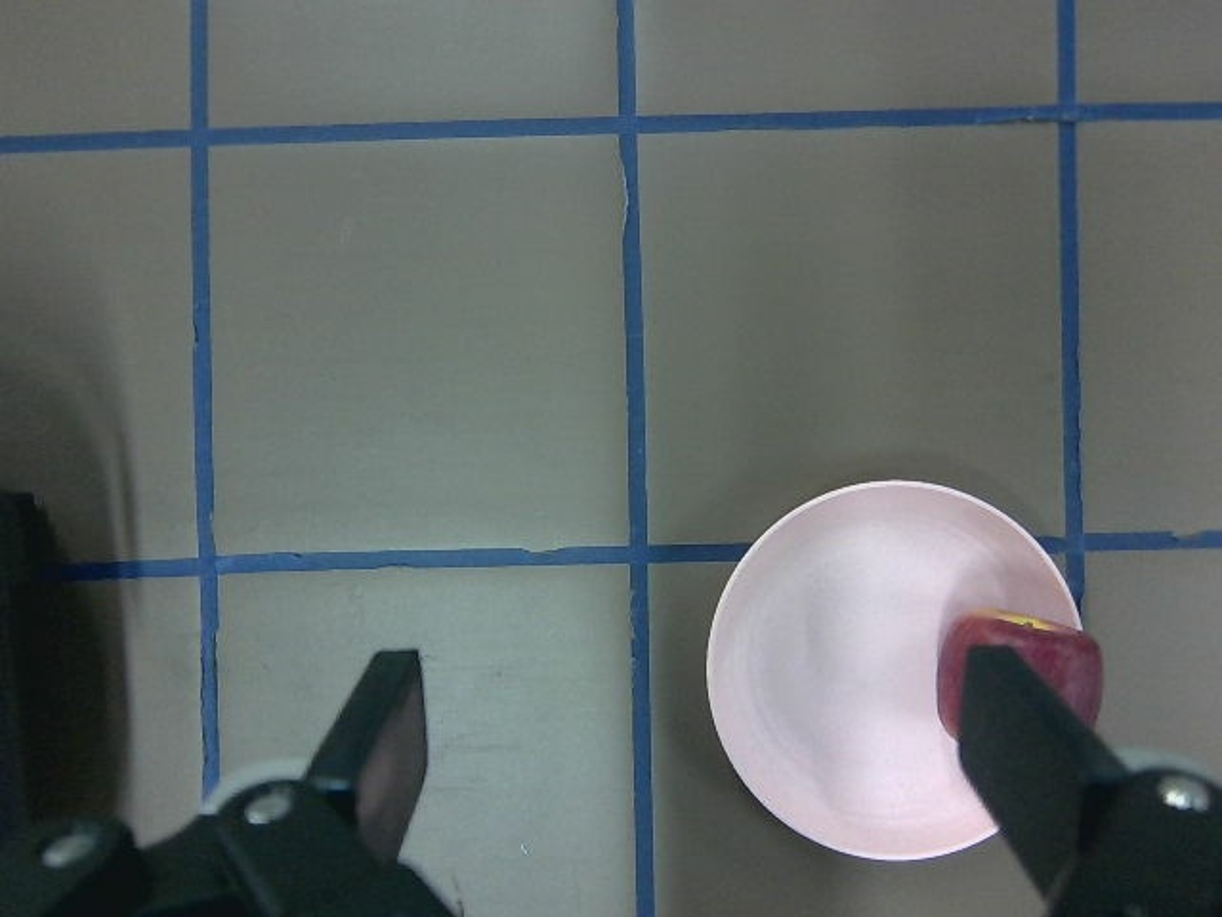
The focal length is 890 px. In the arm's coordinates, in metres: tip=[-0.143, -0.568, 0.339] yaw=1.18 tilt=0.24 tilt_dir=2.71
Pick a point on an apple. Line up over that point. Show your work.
Apple: pixel (1062, 654)
Where the gripper would land: (657, 548)
Error right in the image ≈ 0.185 m
Error up in the image ≈ -0.045 m
Image right, in the arm's axes = (cos(yaw), sin(yaw)) = (cos(1.18), sin(1.18)) = (0.381, 0.925)
Image up, in the arm's axes = (-sin(yaw), cos(yaw)) = (-0.925, 0.381)
Move = error right × image right + error up × image up = 0.185 × (0.381, 0.925) + (-0.045) × (-0.925, 0.381) = (0.112, 0.154) m
Target = tip + move = (-0.143, -0.568) + (0.112, 0.154) = (-0.031, -0.414) m
Length of the move = √(0.112² + 0.154²) = 0.190 m
Already lined up (within 0.02 m)? 0.190 ≥ 0.02, so no
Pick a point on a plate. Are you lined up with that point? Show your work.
Plate: pixel (837, 606)
Where the gripper would land: (657, 548)
Error right in the image ≈ 0.096 m
Error up in the image ≈ -0.032 m
Image right, in the arm's axes = (cos(yaw), sin(yaw)) = (cos(1.18), sin(1.18)) = (0.381, 0.925)
Image up, in the arm's axes = (-sin(yaw), cos(yaw)) = (-0.925, 0.381)
Move = error right × image right + error up × image up = 0.096 × (0.381, 0.925) + (-0.032) × (-0.925, 0.381) = (0.066, 0.077) m
Target = tip + move = (-0.143, -0.568) + (0.066, 0.077) = (-0.077, -0.491) m
Length of the move = √(0.066² + 0.077²) = 0.101 m
Lined up (within 0.02 m)? 0.101 ≥ 0.02, so no
